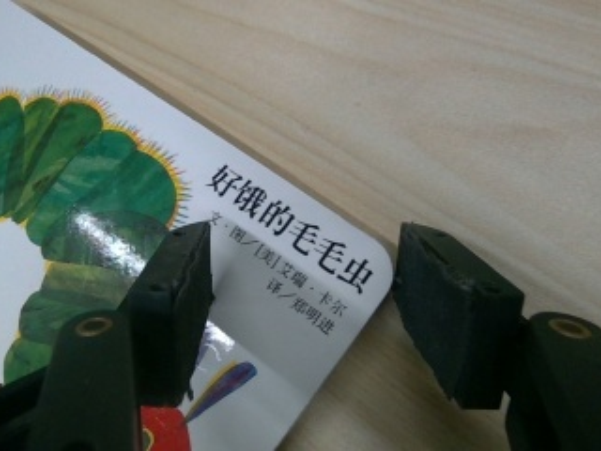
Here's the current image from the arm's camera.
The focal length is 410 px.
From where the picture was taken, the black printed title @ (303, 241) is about 120 mm away.
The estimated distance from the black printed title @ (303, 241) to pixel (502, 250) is 52 mm.
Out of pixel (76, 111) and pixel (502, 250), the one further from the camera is pixel (76, 111).
